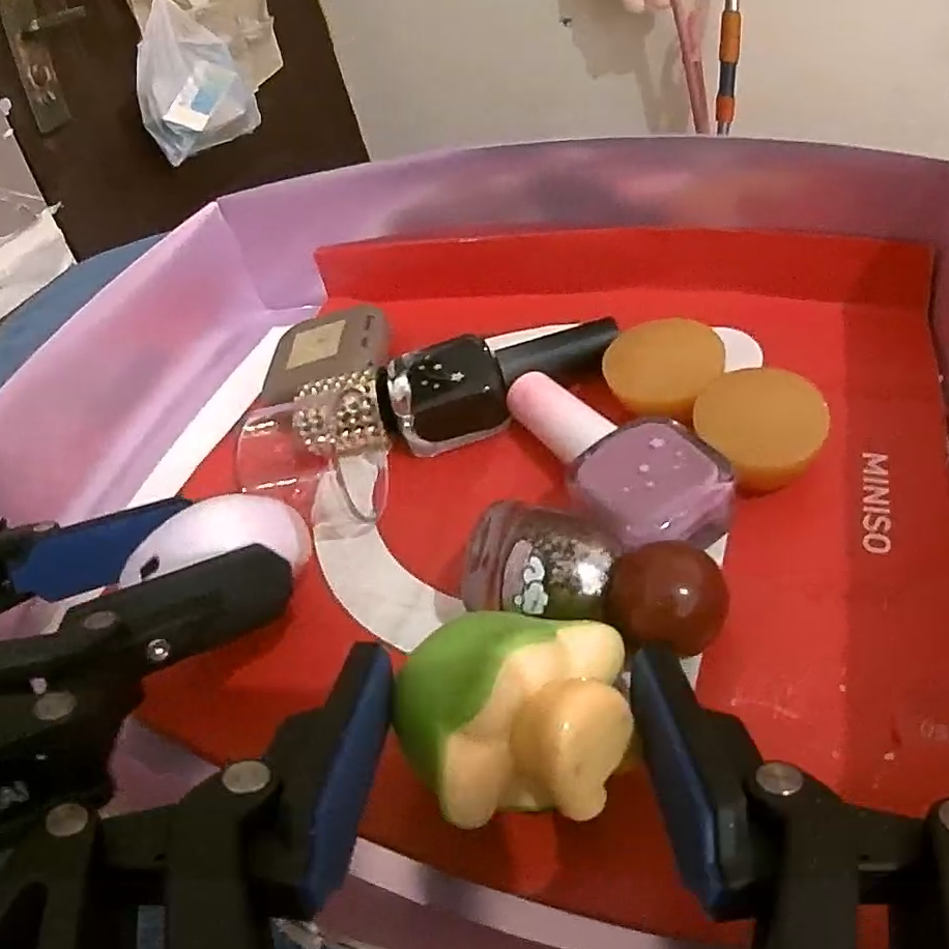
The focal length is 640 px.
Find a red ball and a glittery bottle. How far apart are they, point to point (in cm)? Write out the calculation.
Red ball: at (665, 593), depth ≈ 12.5 cm
Glittery bottle: at (534, 561), depth ≈ 13.4 cm
Difference across the image ≈ 2.7 cm
Depth difference = 13.4 - 12.5 = 0.9 cm
Straight-line distance = √(difference across the image² + depth difference²) = √(2.7² + 0.9²) = 2.8 cm
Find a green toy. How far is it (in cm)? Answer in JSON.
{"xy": [510, 710], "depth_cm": 10.1}
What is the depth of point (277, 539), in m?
0.145
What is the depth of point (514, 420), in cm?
20.5
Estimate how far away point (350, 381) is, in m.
0.205
